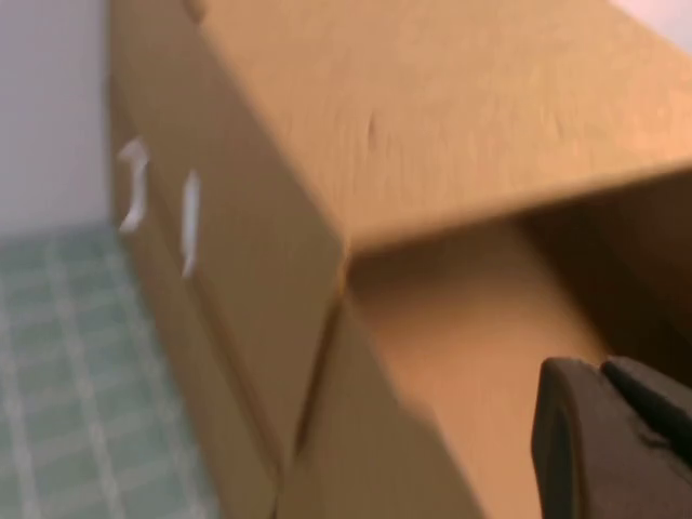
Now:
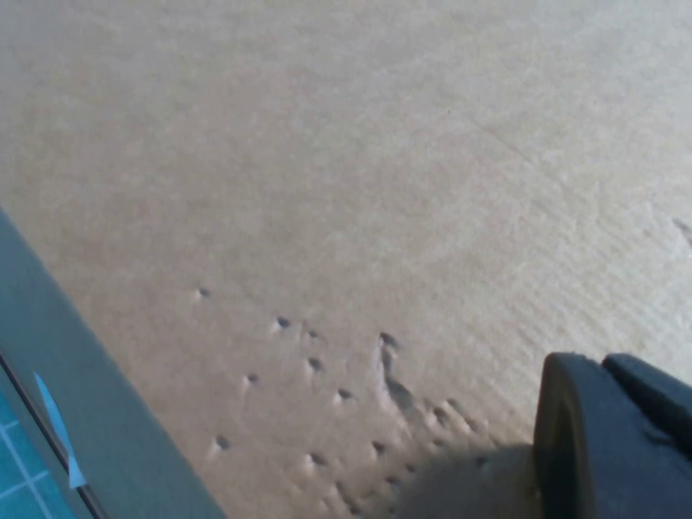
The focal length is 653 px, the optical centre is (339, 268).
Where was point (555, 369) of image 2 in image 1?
on the gripper
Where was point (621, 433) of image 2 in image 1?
on the gripper
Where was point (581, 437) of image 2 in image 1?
on the gripper
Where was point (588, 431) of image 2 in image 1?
on the gripper
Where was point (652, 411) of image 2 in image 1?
on the gripper
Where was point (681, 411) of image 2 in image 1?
on the gripper
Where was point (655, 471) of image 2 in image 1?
on the gripper
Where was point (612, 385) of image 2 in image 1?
on the gripper
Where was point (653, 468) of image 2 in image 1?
on the gripper
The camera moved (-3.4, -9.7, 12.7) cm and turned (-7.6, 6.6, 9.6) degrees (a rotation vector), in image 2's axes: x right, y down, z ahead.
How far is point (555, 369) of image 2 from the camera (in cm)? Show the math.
Same point in image 1: it moves with the camera, so can't triangulate
Estimated depth ≈ 11.1 cm
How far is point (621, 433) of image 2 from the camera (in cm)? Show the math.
Same point in image 1: it moves with the camera, so can't triangulate
Estimated depth ≈ 8.9 cm
